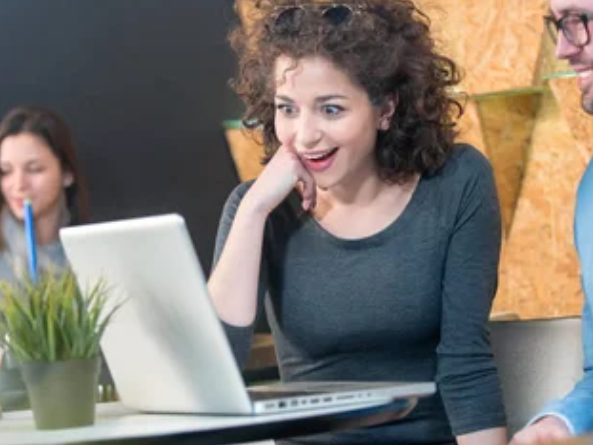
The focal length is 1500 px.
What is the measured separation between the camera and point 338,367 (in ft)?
8.21

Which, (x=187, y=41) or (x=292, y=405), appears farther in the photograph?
(x=187, y=41)

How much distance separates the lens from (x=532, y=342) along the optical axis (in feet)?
8.57

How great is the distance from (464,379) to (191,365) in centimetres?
58

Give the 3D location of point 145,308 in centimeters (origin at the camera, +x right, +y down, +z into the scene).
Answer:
(-21, 12, 205)

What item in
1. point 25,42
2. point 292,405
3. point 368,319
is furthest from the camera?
point 25,42

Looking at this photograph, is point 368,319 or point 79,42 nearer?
point 368,319

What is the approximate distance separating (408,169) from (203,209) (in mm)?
2897

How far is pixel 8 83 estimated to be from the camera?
505 centimetres

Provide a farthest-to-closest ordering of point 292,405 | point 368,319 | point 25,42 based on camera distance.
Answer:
point 25,42 → point 368,319 → point 292,405

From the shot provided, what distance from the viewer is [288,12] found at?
2.66m

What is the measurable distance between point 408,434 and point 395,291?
23cm

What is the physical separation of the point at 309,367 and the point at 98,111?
9.33ft

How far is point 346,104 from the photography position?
259 cm

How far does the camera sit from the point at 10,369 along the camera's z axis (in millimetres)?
2502

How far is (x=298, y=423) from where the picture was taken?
6.03ft

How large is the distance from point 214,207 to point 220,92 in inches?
16.4

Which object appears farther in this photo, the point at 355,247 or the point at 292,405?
the point at 355,247

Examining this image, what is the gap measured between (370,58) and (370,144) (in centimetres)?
15

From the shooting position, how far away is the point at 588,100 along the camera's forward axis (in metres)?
2.25

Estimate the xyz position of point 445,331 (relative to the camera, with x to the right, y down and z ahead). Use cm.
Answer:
(24, 18, 245)

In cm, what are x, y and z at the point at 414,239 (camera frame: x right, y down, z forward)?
(20, 3, 249)

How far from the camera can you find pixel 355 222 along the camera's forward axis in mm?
2560
